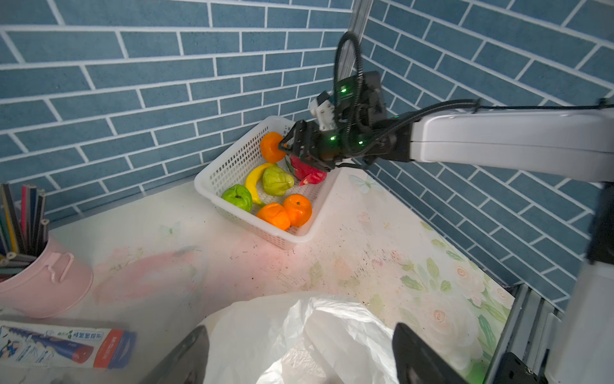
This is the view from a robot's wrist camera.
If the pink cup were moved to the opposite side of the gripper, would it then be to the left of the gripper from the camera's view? no
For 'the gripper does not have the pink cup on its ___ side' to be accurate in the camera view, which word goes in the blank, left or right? right
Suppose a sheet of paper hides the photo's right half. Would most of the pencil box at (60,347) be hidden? no
